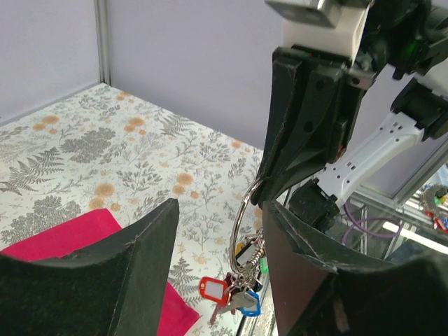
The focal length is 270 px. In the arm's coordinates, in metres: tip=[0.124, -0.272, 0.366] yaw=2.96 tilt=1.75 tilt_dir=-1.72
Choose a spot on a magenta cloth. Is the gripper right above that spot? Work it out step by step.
Magenta cloth: at (80, 232)
Going straight down, the gripper lands: below the image
Gap right in the image ≈ -0.184 m
Gap up in the image ≈ 0.201 m
Image right, in the arm's axes = (cos(yaw), sin(yaw)) = (cos(2.96), sin(2.96)) = (-0.984, 0.181)
Image up, in the arm's axes = (-sin(yaw), cos(yaw)) = (-0.181, -0.984)
Move = gap right × image right + gap up × image up = -0.184 × (-0.984, 0.181) + 0.201 × (-0.181, -0.984) = (0.145, -0.231) m
New position = tip + move = (0.124, -0.272) + (0.145, -0.231) = (0.269, -0.503) m
Distance to move = √(0.145² + (-0.231)²) = 0.273 m
Lined up (within 0.02 m)? 0.273 ≥ 0.02, so no
